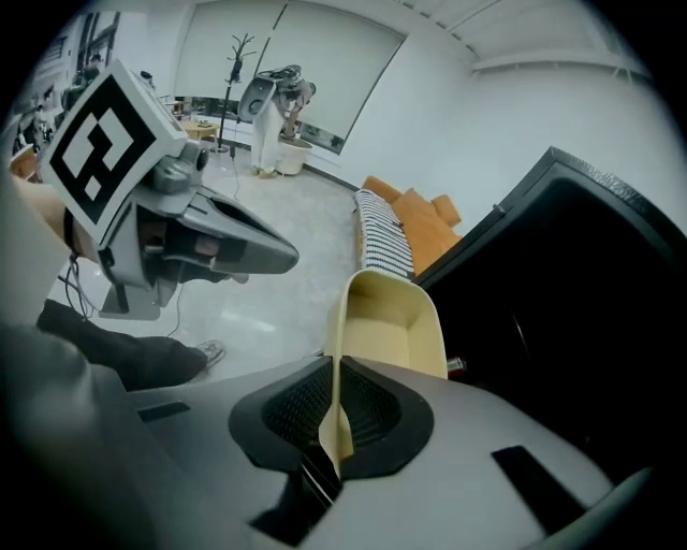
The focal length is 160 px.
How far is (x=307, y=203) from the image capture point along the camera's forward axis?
1.515 meters

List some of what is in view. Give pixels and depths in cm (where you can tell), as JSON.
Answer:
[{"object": "dark mini fridge", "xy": [569, 290]}, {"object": "yellow container", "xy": [395, 321], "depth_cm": 16.4}]

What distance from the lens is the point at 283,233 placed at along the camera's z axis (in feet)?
3.821

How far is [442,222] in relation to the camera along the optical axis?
41.73 inches

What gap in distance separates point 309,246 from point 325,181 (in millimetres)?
1321

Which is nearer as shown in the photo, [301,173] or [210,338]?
[210,338]

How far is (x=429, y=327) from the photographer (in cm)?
15.2

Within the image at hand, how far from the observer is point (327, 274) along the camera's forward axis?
1.130 metres

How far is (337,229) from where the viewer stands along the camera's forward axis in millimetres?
1480

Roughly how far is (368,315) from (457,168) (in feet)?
5.447

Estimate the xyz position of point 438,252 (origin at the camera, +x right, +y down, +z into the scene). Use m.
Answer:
(0.597, -0.140, 0.916)

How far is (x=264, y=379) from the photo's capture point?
6.8 cm

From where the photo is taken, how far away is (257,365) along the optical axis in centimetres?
64.8

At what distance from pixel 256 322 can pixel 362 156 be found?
2.204 metres

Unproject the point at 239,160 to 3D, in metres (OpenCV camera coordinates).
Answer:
(-1.204, -1.355, 1.490)

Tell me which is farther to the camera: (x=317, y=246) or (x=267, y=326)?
(x=317, y=246)

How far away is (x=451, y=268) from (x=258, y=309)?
2.841 feet

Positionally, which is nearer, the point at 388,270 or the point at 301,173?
the point at 388,270
